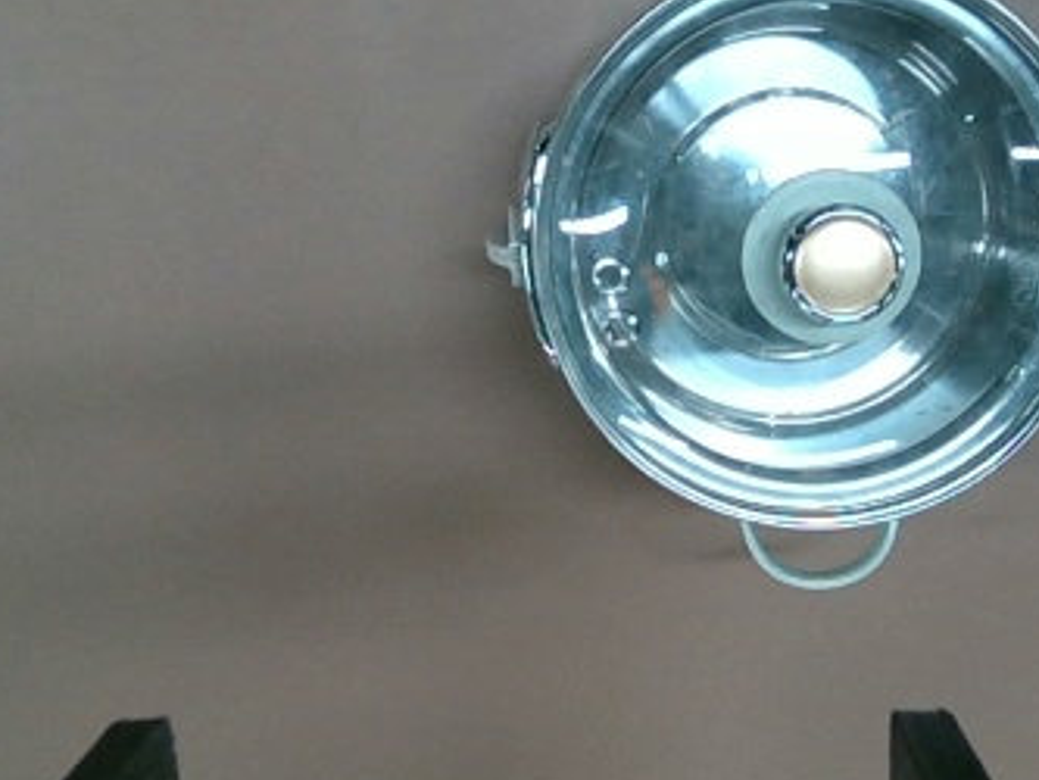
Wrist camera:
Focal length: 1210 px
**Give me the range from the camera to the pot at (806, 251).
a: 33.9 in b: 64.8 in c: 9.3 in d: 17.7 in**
d

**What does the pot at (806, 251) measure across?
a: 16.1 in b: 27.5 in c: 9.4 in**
c

